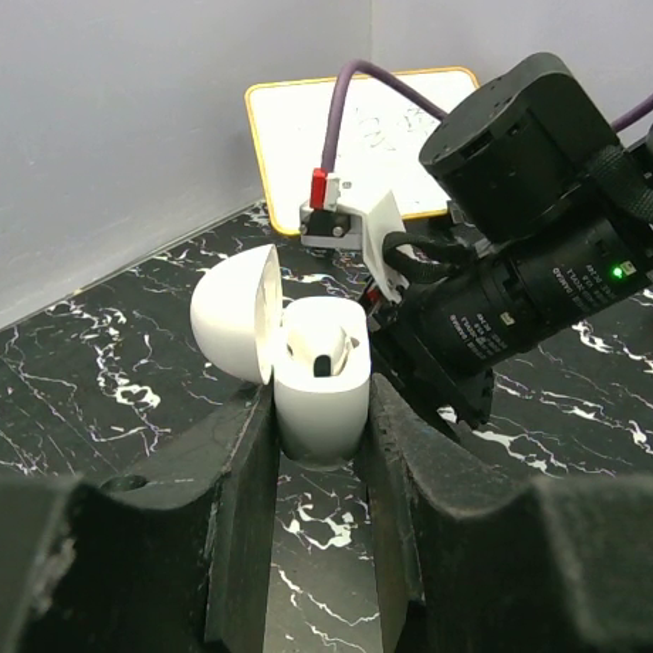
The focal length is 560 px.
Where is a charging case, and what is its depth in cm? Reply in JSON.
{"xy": [243, 327], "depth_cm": 11.0}
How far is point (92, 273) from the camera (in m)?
0.601
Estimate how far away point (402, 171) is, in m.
0.650
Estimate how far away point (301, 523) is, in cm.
34.8
